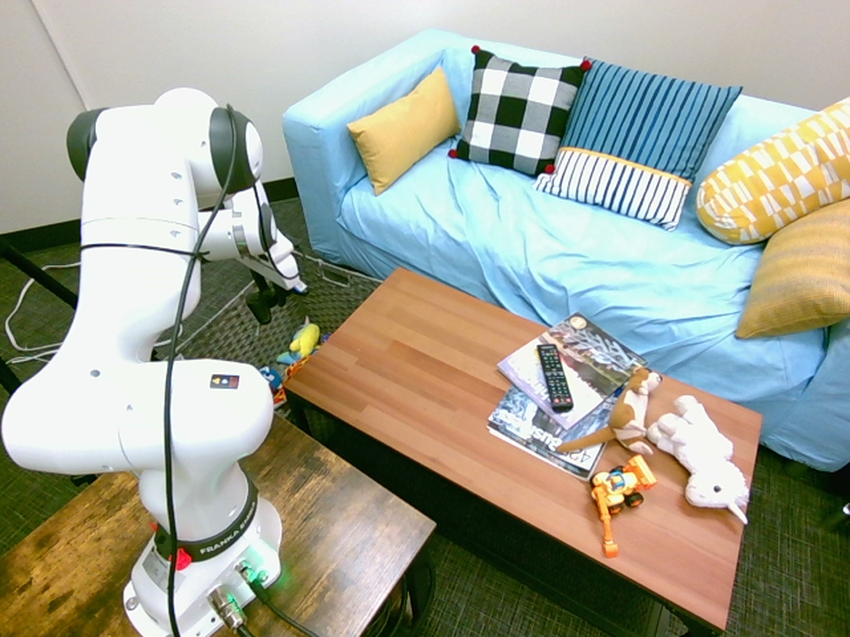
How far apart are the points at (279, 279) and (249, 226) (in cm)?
19.3
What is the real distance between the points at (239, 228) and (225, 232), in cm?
2.8
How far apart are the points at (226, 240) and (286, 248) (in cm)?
16.0
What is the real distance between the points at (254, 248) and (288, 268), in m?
0.14
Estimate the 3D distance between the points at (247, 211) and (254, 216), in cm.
1.9
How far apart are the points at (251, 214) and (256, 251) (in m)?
0.07
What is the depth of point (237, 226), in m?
1.04
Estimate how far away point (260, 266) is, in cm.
123.8
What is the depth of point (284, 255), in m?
1.18
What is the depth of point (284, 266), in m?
1.19
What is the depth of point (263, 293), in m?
1.35
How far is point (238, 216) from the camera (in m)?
1.05
